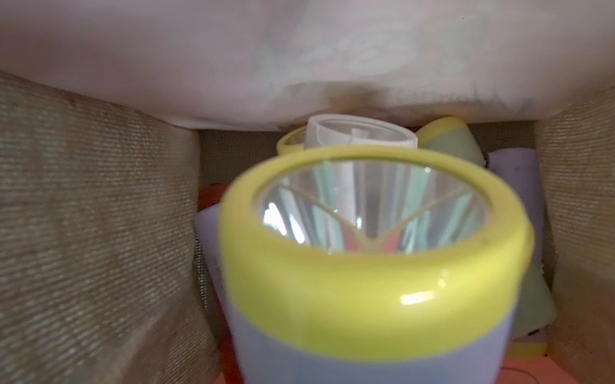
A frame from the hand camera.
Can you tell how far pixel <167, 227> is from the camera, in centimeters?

Depth: 19.1 centimeters.

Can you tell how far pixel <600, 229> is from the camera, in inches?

About 5.6 inches.

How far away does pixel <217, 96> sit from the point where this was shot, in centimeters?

Depth: 17.2 centimeters.

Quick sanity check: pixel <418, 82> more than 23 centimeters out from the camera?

No

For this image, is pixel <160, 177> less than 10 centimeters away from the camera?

No

